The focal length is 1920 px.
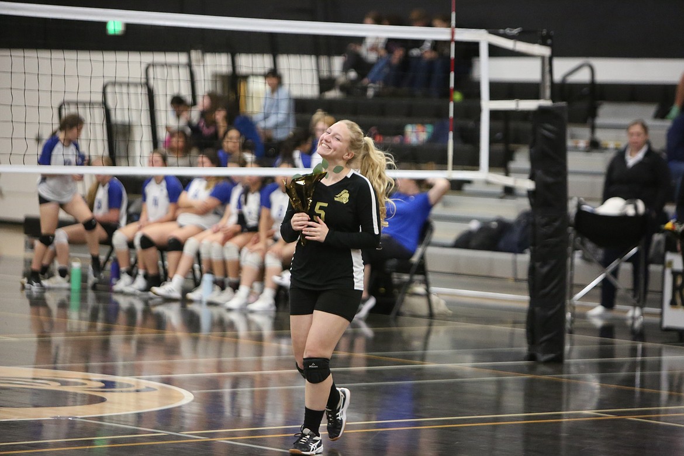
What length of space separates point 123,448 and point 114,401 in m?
1.93

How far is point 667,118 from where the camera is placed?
25609 mm

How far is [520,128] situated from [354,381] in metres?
15.4

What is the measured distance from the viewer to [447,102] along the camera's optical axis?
2752 centimetres

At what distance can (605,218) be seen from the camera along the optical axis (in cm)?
1728

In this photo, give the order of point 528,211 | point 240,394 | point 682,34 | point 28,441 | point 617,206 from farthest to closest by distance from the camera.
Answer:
point 682,34
point 528,211
point 617,206
point 240,394
point 28,441

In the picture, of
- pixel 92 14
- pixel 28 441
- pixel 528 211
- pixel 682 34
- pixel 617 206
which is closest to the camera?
pixel 28 441

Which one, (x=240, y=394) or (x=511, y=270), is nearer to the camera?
(x=240, y=394)

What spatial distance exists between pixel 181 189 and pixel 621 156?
15.7ft

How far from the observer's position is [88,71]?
30.0 m

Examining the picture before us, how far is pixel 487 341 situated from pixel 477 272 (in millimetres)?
7508

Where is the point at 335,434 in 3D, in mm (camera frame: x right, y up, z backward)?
(-29, -984, -9180)

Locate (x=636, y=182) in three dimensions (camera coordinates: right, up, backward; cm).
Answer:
(284, 44, -1853)

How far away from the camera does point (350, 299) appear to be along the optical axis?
8930 mm

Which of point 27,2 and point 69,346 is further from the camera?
point 27,2

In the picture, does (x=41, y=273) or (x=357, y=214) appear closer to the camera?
(x=357, y=214)

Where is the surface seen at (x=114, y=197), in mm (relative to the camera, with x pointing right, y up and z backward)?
(-2503, 337, -21125)

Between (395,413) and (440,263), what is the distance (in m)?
13.0

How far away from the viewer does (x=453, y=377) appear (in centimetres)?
1277

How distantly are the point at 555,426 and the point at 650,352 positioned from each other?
5020mm

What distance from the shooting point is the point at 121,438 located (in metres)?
8.96

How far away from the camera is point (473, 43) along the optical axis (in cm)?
2900

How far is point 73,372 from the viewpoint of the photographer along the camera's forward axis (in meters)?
12.0
